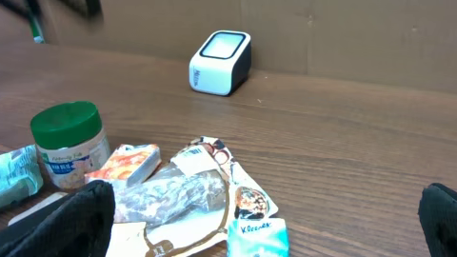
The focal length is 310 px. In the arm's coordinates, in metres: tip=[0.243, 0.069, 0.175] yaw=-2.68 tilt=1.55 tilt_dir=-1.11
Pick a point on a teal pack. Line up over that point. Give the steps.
Teal pack: pixel (256, 236)
Spot straight below the gripper: below the image
Offset right in the image ≈ -0.016 m
Offset up in the image ≈ 0.113 m
Image right, in the arm's axes = (cos(yaw), sin(yaw)) = (cos(-2.68), sin(-2.68)) = (-0.895, -0.445)
Image up, in the arm's axes = (-sin(yaw), cos(yaw)) = (0.445, -0.895)
Move = offset right × image right + offset up × image up = -0.016 × (-0.895, -0.445) + 0.113 × (0.445, -0.895) = (0.065, -0.094) m
New position = tip + move = (0.243, 0.069) + (0.065, -0.094) = (0.308, -0.025) m
Length of the move = √(0.065² + (-0.094)²) = 0.114 m
Already lined up (within 0.02 m)? 0.114 ≥ 0.02, so no
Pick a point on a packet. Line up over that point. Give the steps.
Packet: pixel (7, 179)
Spot straight below the gripper: below the image
Offset right in the image ≈ -0.289 m
Offset up in the image ≈ 0.182 m
Image right, in the arm's axes = (cos(yaw), sin(yaw)) = (cos(-2.68), sin(-2.68)) = (-0.895, -0.445)
Image up, in the arm's axes = (-sin(yaw), cos(yaw)) = (0.445, -0.895)
Move = offset right × image right + offset up × image up = -0.289 × (-0.895, -0.445) + 0.182 × (0.445, -0.895) = (0.340, -0.034) m
New position = tip + move = (0.243, 0.069) + (0.340, -0.034) = (0.583, 0.035) m
Length of the move = √(0.340² + (-0.034)²) = 0.342 m
Already lined up (within 0.02 m)? 0.342 ≥ 0.02, so no
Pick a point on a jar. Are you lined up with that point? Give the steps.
Jar: pixel (69, 132)
Spot straight below the gripper: below the image
Offset right in the image ≈ -0.221 m
Offset up in the image ≈ 0.203 m
Image right, in the arm's axes = (cos(yaw), sin(yaw)) = (cos(-2.68), sin(-2.68)) = (-0.895, -0.445)
Image up, in the arm's axes = (-sin(yaw), cos(yaw)) = (0.445, -0.895)
Move = offset right × image right + offset up × image up = -0.221 × (-0.895, -0.445) + 0.203 × (0.445, -0.895) = (0.288, -0.083) m
New position = tip + move = (0.243, 0.069) + (0.288, -0.083) = (0.531, -0.014) m
Length of the move = √(0.288² + (-0.083)²) = 0.300 m
Lined up (within 0.02 m)? 0.300 ≥ 0.02, so no
